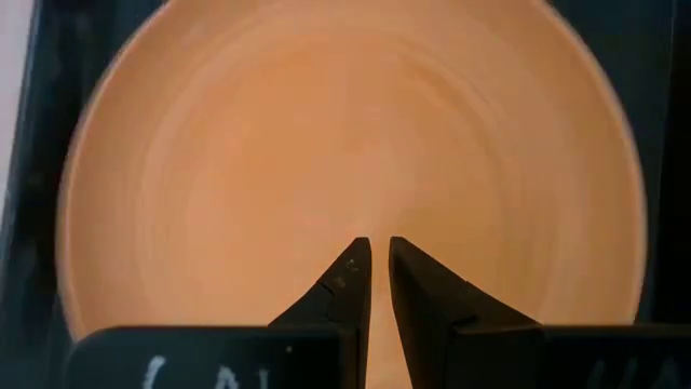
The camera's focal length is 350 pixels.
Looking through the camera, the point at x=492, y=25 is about 14 centimetres away.
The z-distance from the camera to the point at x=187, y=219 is 17 centimetres.
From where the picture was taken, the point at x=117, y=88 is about 17 centimetres away.
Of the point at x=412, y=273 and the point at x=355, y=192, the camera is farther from the point at x=355, y=192.
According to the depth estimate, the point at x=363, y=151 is 17 centimetres from the camera.
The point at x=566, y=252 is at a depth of 13 centimetres.
